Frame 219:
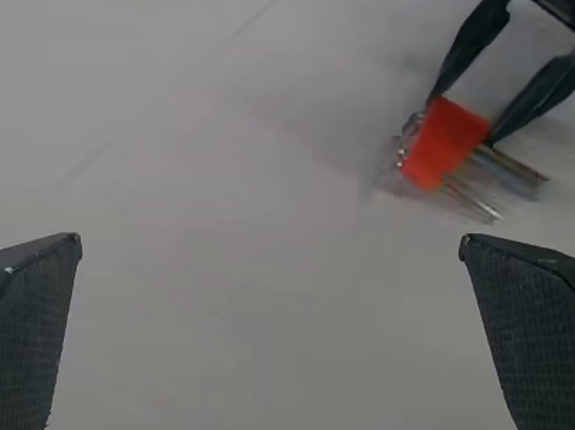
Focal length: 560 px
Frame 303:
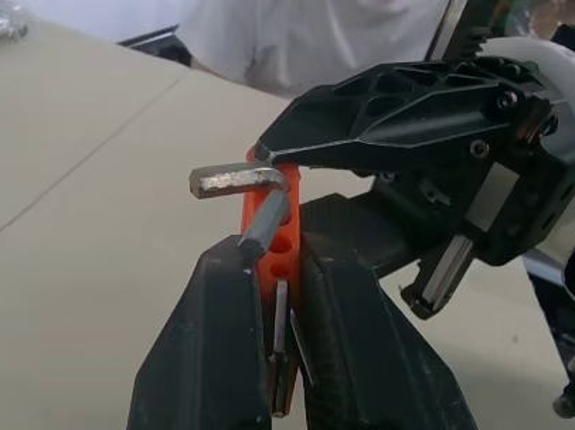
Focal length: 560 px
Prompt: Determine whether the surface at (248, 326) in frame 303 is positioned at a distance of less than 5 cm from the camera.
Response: no

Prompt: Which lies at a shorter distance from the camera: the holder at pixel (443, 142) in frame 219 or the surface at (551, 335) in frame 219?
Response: The surface at (551, 335) in frame 219 is closer to the camera.

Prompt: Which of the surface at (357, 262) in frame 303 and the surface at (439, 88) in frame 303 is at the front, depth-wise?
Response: That's the surface at (357, 262) in frame 303.

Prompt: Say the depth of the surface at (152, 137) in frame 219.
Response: Around 29 cm.

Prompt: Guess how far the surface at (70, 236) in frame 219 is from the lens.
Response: 9 cm from the camera.

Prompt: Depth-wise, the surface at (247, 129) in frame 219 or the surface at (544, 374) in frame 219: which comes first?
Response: The surface at (544, 374) in frame 219 is closer to the camera.

